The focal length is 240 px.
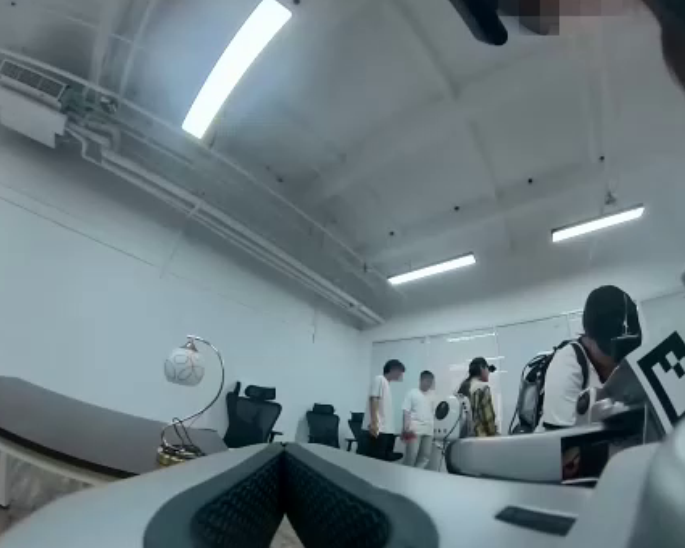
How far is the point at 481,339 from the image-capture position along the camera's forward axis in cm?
343.3

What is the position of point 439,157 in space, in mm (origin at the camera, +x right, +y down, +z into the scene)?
(1132, -1351, 2762)

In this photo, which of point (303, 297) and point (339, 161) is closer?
point (339, 161)

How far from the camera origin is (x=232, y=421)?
6.200 ft

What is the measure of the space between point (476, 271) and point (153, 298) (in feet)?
14.81

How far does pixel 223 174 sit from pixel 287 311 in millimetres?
1959

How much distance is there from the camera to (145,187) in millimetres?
1858

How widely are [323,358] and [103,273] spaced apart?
10.158 ft

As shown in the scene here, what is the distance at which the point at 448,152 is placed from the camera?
269.7 centimetres

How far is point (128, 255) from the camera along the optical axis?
183.8 cm

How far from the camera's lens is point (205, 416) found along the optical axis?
195.9 centimetres

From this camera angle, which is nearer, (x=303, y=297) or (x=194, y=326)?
(x=194, y=326)

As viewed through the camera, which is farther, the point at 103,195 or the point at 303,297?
the point at 303,297

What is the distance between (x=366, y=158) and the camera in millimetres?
2707

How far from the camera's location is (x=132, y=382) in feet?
5.02

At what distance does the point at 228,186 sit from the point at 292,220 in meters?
0.92

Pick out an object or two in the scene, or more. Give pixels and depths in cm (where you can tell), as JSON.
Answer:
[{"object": "dark-topped table", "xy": [47, 423]}, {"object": "table lamp", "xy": [187, 371], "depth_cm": 53.8}]

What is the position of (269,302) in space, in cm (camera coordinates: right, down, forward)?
(-96.0, 36.5, 312.1)
